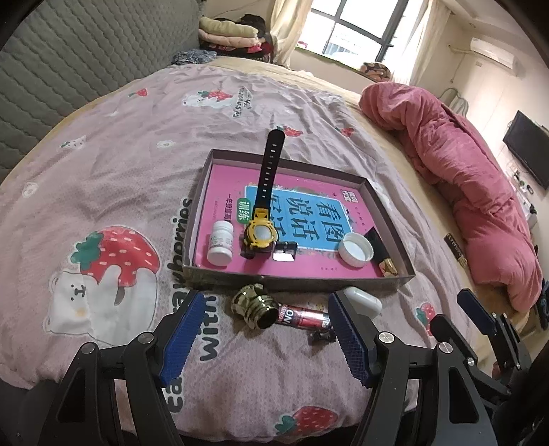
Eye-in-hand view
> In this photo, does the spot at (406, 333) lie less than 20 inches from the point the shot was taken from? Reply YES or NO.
YES
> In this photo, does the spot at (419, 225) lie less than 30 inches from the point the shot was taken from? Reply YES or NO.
YES
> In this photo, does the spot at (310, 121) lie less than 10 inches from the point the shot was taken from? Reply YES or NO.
NO
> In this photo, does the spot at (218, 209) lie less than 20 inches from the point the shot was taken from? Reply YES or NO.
YES
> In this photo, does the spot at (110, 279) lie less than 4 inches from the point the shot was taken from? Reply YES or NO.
NO
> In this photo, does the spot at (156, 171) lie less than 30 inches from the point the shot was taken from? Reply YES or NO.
YES
